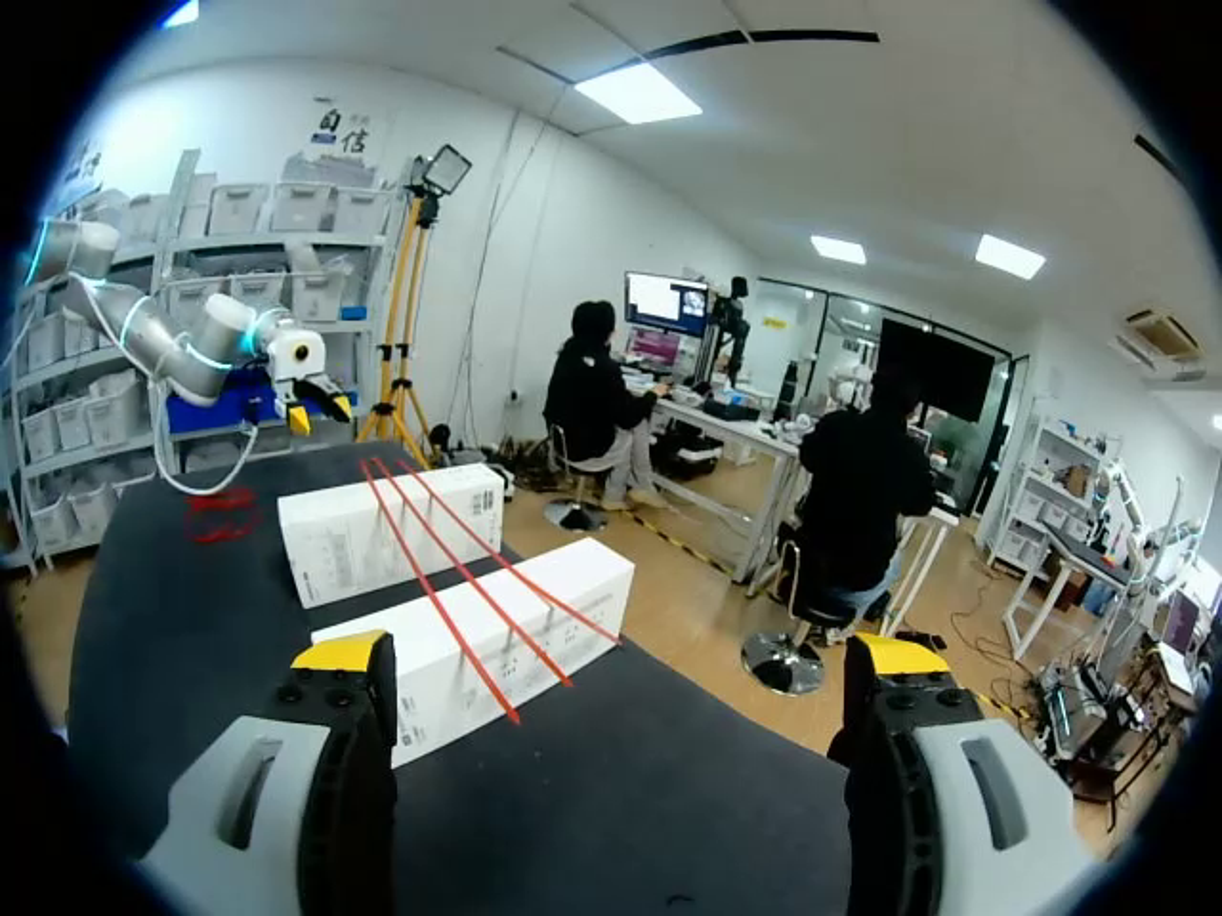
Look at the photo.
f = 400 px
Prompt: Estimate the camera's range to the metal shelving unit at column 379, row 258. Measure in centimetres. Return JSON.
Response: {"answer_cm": 164.3}

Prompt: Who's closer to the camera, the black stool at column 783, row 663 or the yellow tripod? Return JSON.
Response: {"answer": "black stool"}

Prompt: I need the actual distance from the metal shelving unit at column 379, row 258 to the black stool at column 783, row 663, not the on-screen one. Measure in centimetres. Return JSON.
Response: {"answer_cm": 271.5}

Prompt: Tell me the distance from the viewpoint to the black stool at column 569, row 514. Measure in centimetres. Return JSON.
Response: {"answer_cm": 227.8}

